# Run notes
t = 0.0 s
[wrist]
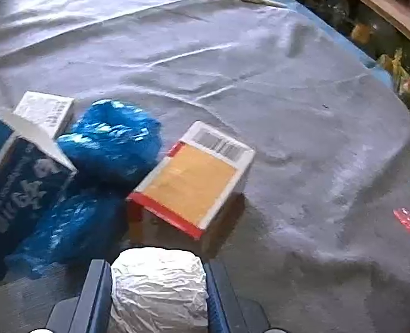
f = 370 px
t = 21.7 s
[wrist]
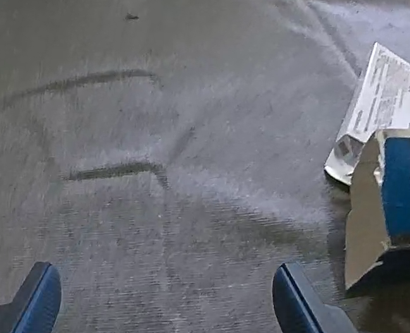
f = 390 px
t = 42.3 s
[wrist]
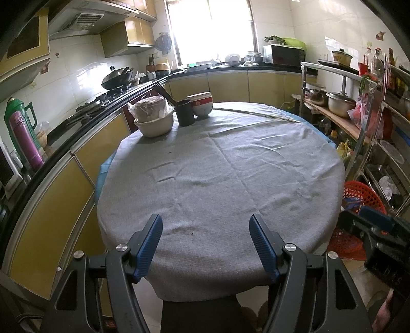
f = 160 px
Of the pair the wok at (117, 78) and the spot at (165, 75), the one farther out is the spot at (165, 75).
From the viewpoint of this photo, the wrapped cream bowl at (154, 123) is 56.4 cm away.
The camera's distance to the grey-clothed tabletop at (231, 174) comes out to 39.0 cm.
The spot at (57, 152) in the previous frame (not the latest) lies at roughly 19.9 cm from the camera.
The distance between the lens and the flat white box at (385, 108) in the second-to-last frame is 22.1 cm.
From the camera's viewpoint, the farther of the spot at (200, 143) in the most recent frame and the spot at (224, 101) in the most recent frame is the spot at (224, 101) in the most recent frame.
